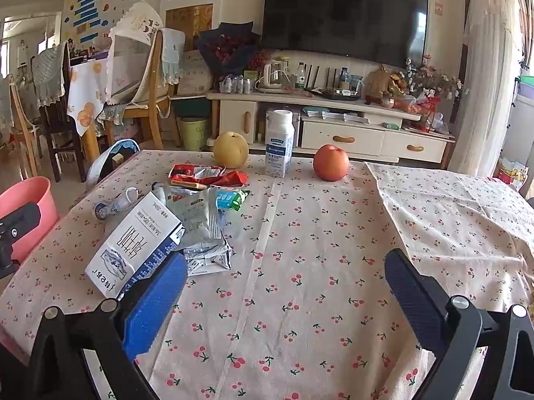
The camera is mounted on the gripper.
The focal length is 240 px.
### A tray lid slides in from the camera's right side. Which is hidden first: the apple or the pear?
The apple.

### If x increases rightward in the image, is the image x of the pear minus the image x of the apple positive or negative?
Negative.

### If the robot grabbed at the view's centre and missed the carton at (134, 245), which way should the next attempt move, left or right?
Left.

